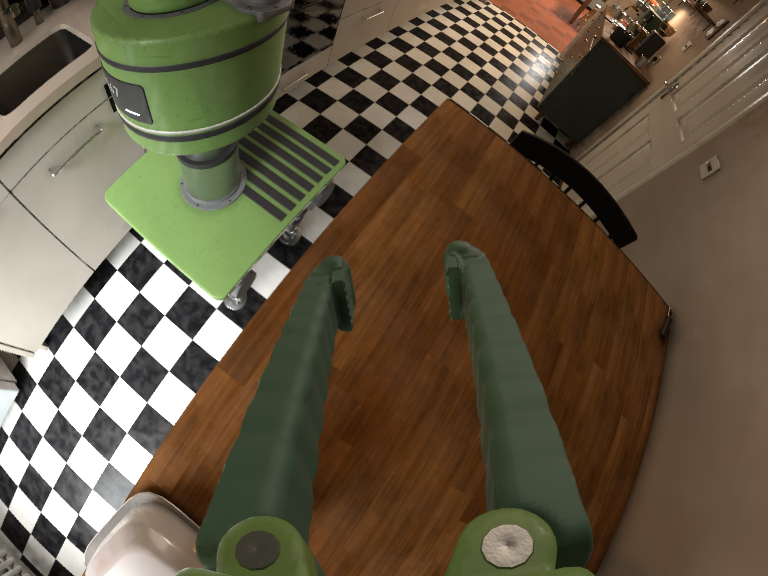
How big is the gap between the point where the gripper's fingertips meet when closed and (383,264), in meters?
0.271

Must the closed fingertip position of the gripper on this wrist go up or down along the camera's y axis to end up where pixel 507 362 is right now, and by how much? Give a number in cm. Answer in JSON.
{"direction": "down", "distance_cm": 2.9}

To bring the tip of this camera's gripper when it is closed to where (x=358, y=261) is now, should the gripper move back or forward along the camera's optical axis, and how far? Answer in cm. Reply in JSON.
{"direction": "forward", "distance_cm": 25.9}

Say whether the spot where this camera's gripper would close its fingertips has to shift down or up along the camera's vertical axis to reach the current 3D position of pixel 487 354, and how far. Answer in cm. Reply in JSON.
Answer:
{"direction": "down", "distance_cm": 2.7}

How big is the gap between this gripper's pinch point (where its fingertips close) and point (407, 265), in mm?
283

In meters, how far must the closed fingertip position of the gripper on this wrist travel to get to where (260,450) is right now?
0.164

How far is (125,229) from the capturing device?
1.058 m

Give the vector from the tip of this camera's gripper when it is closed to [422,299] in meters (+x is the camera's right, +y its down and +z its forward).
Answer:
(0.045, 0.022, 0.271)

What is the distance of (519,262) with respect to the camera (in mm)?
583

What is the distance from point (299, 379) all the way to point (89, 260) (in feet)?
4.278

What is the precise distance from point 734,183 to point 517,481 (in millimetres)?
1226

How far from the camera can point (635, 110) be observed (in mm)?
1585

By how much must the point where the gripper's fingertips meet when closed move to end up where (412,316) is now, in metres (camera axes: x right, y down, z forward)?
(0.030, 0.045, 0.259)

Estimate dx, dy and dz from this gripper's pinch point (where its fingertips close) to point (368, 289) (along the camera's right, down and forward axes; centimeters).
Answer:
(-3.1, 0.7, 25.1)

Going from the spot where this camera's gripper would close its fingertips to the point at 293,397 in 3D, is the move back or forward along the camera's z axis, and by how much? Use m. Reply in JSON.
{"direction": "back", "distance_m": 0.128}

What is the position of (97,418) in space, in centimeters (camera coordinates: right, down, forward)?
(-111.3, 50.7, 100.3)

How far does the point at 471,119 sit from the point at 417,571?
802 millimetres

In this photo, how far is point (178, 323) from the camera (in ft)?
4.019

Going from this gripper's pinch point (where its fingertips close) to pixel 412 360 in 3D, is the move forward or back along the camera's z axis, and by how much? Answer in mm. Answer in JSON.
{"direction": "forward", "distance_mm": 240}

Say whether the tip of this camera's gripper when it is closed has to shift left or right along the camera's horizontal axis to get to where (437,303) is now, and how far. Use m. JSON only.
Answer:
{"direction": "right", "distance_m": 0.068}
